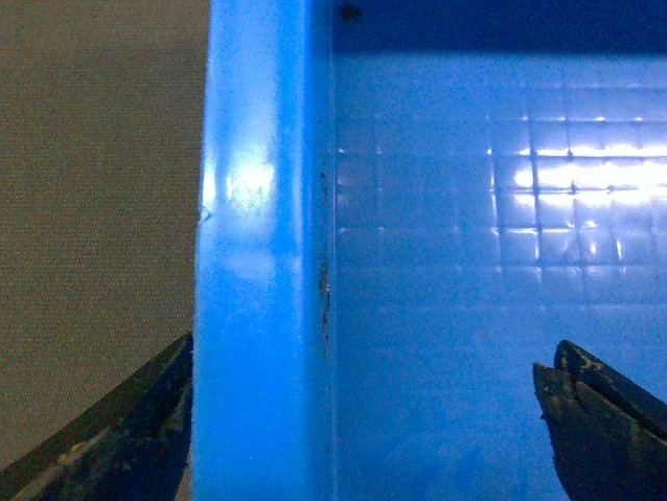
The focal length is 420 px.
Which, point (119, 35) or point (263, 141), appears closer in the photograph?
point (263, 141)

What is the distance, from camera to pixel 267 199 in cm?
6.6

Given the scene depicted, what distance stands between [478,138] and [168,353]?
20.3 centimetres

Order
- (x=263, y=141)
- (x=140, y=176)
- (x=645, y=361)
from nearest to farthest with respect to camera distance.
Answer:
(x=263, y=141) < (x=645, y=361) < (x=140, y=176)

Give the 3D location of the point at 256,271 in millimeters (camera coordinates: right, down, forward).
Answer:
(-12, 3, 66)

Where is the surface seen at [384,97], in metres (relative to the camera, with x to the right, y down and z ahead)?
(0.028, -0.083, 0.231)

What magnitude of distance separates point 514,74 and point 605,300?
0.434 feet

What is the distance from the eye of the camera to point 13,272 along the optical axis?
0.228 meters

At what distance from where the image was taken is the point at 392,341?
0.207 m

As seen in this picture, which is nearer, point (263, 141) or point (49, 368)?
point (263, 141)

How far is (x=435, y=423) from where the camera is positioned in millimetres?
200

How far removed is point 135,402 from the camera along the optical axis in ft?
0.229

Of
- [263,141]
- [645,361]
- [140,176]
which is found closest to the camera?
[263,141]

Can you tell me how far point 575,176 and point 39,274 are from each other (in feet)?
0.958

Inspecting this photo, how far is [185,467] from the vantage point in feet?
0.260

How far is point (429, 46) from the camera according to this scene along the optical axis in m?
0.235

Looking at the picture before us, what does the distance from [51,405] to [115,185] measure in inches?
4.64

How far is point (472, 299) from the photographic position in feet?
0.690

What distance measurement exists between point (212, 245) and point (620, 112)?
0.845 ft

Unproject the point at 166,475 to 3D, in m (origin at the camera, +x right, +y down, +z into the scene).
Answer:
(-0.030, 0.040, 0.075)

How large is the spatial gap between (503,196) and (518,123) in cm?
4.3

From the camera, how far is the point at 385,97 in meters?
0.231
